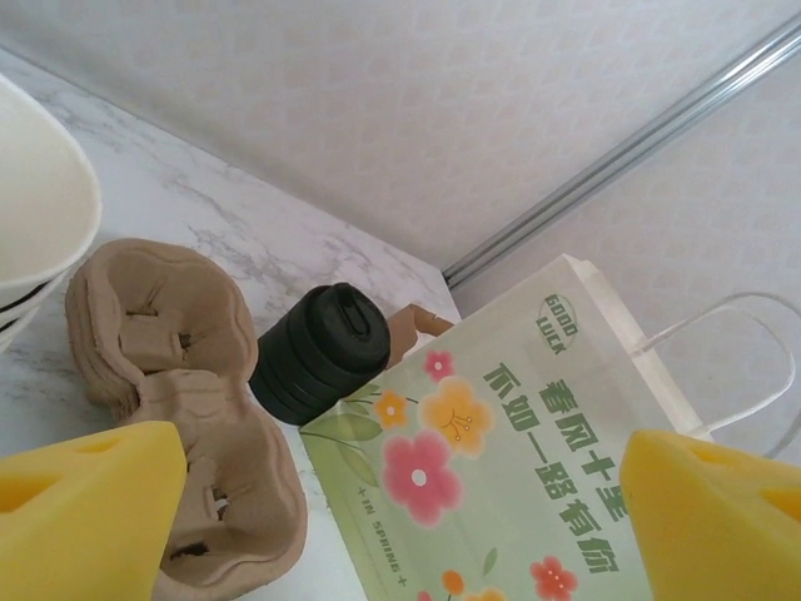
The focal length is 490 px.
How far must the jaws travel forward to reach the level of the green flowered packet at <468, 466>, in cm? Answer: Something like 16.7 centimetres.
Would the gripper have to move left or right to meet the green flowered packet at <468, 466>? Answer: The answer is right.
